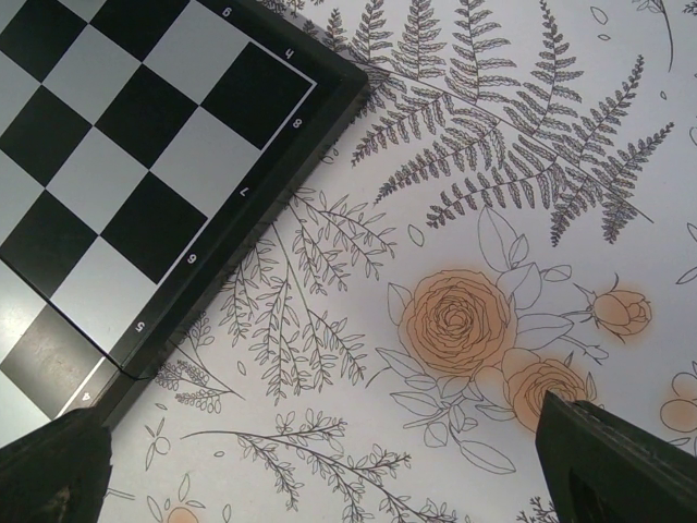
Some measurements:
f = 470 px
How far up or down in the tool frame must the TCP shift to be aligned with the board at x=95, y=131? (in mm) Up by 41 mm.
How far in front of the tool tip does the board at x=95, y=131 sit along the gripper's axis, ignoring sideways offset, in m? 0.115 m.
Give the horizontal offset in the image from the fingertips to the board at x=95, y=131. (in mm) Left by 96 mm.
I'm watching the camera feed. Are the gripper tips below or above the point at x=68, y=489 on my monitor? Above.
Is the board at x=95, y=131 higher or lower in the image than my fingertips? Higher.
